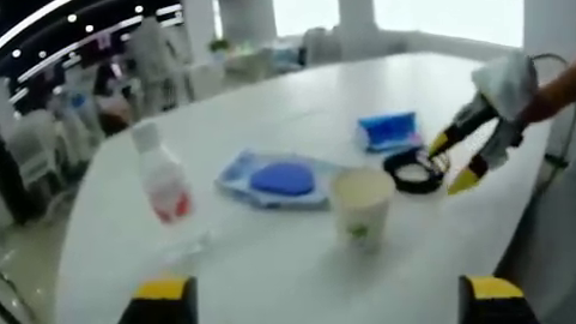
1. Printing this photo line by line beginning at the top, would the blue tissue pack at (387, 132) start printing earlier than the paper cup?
Yes.
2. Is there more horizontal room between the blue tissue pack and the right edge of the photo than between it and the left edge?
No.
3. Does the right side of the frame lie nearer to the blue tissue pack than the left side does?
Yes.
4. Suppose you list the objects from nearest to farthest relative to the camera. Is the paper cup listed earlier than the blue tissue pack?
Yes.
